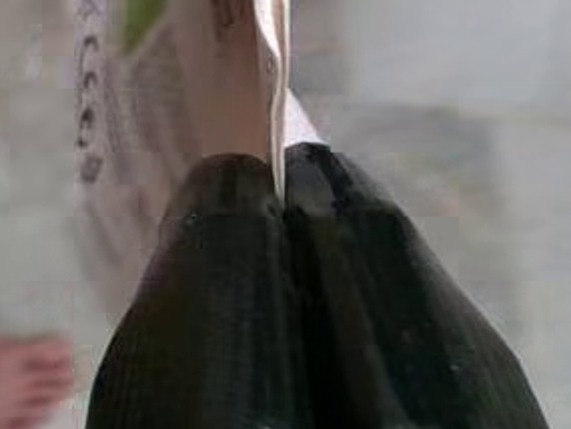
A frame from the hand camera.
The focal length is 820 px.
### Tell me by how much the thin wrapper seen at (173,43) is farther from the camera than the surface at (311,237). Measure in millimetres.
The thin wrapper seen at (173,43) sits 61 millimetres further back.

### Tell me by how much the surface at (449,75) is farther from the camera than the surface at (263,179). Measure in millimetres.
The surface at (449,75) sits 714 millimetres further back.

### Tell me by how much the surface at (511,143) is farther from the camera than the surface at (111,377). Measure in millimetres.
The surface at (511,143) sits 710 millimetres further back.

